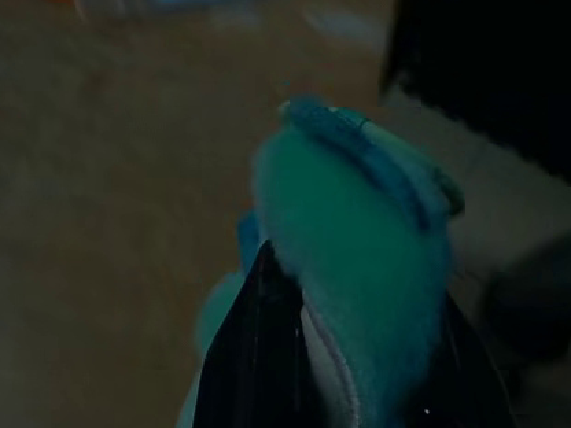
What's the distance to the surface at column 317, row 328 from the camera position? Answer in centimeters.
6.9 cm

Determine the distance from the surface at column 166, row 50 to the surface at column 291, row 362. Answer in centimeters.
16.2 cm

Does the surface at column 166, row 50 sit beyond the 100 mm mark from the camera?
yes

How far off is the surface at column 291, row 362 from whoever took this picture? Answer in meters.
0.068 m

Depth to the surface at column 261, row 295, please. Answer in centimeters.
7.5 cm

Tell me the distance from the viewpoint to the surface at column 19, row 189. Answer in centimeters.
16.7 cm

